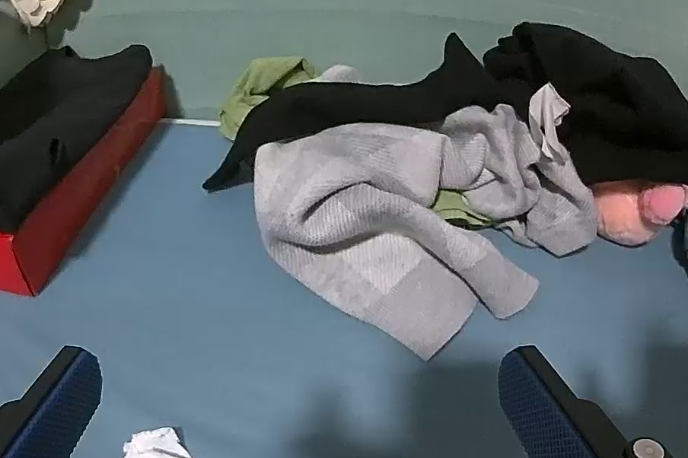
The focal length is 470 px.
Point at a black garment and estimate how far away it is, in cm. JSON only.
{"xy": [23, 140], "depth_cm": 41.7}
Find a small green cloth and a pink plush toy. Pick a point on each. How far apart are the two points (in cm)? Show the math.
Small green cloth: at (268, 74), depth ≈ 61.1 cm
Pink plush toy: at (632, 208), depth ≈ 39.3 cm
Gap across the image ≈ 42.4 cm
Depth gap = 61.1 - 39.3 = 21.8 cm
Straight-line distance = sqrt(gap across the image^2 + depth gap^2) = sqrt(42.4^2 + 21.8^2) = 47.7 cm
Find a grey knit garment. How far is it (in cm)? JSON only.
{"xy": [344, 198], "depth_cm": 36.8}
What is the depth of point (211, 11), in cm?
59.6
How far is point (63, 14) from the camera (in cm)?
63.0
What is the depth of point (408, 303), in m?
0.371
